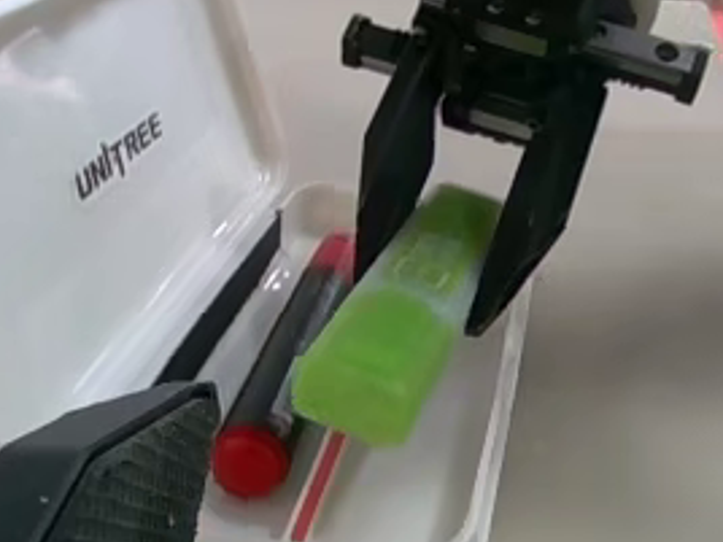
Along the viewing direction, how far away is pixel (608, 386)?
28.0 cm
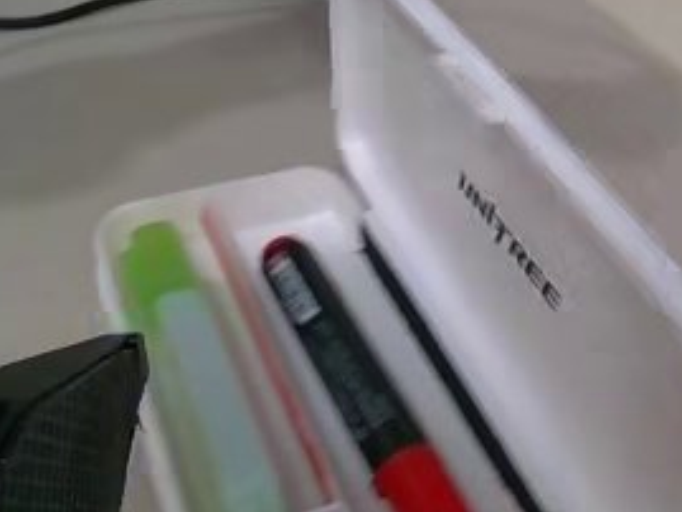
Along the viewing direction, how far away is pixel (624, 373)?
21.8 cm
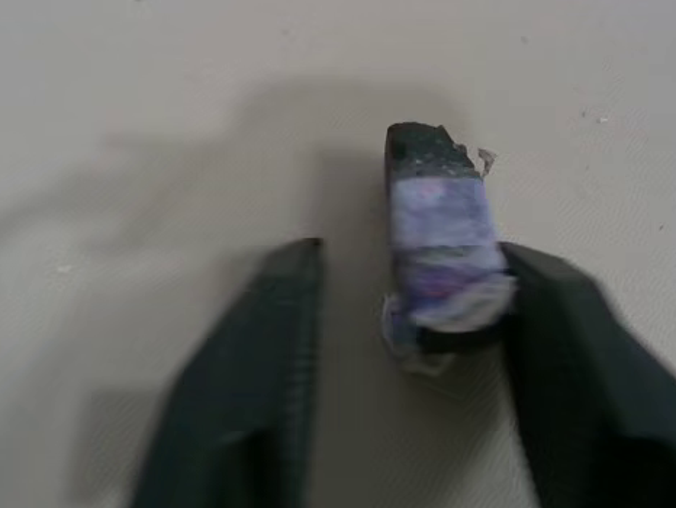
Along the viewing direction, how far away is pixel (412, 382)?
9.2 cm
